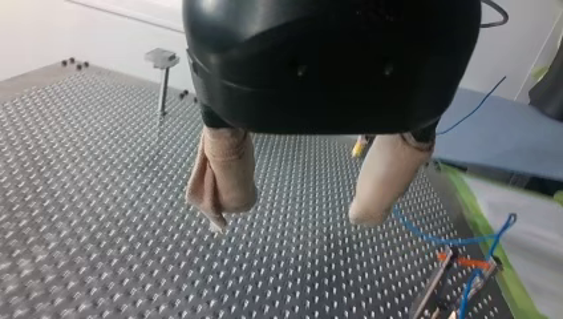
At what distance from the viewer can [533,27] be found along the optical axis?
134.9 centimetres

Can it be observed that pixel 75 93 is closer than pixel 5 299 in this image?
No

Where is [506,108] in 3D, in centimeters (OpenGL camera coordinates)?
(65.6, 19.0, -120.6)

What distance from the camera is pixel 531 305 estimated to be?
0.51m

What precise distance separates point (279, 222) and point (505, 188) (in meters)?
0.59

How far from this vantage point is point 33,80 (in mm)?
697

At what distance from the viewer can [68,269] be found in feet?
1.20

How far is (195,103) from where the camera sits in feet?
2.65

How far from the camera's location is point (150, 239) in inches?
16.86

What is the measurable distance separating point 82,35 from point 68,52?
0.257ft

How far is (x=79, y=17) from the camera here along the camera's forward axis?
1237 millimetres

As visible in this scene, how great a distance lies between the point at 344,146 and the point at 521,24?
37.55 inches

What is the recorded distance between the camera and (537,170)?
894mm

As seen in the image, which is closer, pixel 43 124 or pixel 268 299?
pixel 268 299

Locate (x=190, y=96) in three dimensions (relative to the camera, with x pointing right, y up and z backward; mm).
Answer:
(-198, 157, -837)

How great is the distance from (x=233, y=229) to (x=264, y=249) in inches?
1.82

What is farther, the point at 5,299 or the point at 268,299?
the point at 268,299
